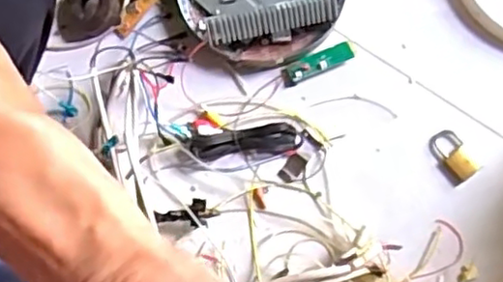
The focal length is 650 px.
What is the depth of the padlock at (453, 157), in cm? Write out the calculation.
Edge pixels: (436, 133), (468, 180)
Physical size ≈ 6.4 cm
Size in pixels = √((468 - 436)² + (180 - 133)²) = 57 px
Distance = focal length × physical size / size in pixels = 650 × 6.4 / 57 = 73.0 cm
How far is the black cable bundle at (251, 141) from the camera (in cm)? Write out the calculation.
Edge pixels: (186, 146), (303, 137)
Physical size ≈ 13.1 cm
Size in pixels = √((303 - 186)² + (146 - 137)²) = 117 px
Distance = focal length × physical size / size in pixels = 650 × 13.1 / 117 = 72.8 cm
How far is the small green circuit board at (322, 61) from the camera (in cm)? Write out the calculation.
Edge pixels: (282, 78), (352, 48)
Physical size ≈ 8.9 cm
Size in pixels = √((352 - 282)² + (78 - 48)²) = 76 px
Distance = focal length × physical size / size in pixels = 650 × 8.9 / 76 = 76.1 cm
